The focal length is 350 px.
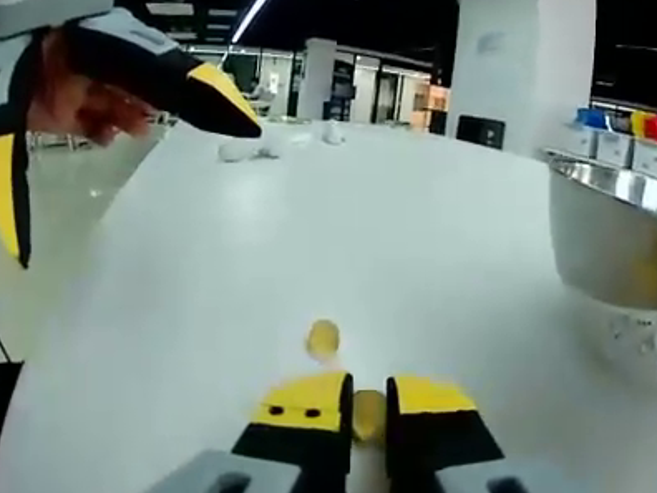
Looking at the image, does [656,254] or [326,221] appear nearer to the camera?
[656,254]

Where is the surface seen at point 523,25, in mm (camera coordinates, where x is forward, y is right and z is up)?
(2138, 1594, 1813)

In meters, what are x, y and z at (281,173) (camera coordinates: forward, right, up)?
(0.476, -0.067, 0.100)

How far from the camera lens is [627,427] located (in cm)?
9.1

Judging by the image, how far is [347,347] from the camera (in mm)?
155

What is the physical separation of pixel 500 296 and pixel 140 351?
0.666 feet

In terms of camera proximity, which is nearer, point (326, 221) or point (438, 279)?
point (438, 279)

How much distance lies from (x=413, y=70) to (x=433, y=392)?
19.064 feet

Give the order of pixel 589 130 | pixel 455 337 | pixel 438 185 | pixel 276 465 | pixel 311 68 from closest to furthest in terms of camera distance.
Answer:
pixel 276 465 < pixel 455 337 < pixel 438 185 < pixel 589 130 < pixel 311 68

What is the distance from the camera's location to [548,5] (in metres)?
1.958

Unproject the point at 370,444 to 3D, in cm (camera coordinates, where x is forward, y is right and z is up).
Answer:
(10.6, 1.3, -6.8)

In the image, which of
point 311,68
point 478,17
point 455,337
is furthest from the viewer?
point 311,68

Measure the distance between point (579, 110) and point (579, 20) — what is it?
1132 millimetres

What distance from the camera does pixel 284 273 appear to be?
0.216 m

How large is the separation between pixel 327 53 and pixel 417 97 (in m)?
1.904

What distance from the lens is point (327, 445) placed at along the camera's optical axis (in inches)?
2.74

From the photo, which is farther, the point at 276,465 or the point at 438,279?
the point at 438,279

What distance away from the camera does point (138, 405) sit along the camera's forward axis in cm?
10.7

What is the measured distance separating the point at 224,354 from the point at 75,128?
0.189 m

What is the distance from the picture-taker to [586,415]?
0.343 ft

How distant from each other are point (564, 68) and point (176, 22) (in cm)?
631.2

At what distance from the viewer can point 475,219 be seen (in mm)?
348

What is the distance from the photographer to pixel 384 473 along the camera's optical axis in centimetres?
9.4
